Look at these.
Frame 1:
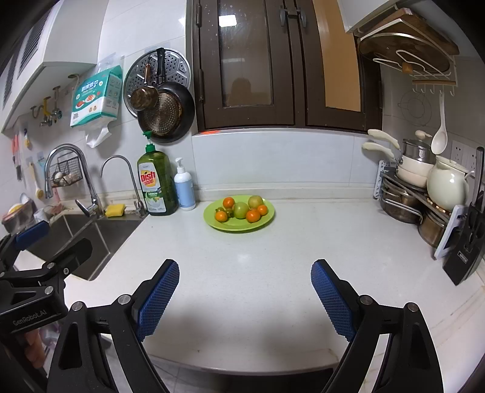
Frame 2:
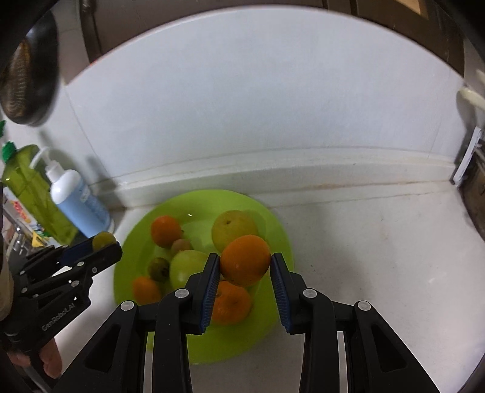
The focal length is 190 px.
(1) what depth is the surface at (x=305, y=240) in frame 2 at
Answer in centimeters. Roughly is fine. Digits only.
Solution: 21
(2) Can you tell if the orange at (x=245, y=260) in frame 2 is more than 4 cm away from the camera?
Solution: Yes
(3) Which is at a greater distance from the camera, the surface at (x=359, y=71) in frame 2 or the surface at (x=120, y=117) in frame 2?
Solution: surface at (x=120, y=117) in frame 2
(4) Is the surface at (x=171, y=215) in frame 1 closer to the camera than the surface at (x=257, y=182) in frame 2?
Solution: No
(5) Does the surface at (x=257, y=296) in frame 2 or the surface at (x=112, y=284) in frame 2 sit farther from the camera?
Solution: surface at (x=112, y=284) in frame 2
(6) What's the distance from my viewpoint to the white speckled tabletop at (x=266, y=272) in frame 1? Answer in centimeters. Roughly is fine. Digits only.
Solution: 38
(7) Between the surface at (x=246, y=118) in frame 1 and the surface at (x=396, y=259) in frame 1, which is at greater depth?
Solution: surface at (x=246, y=118) in frame 1
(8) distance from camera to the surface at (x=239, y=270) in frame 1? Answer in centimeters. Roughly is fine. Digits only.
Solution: 39
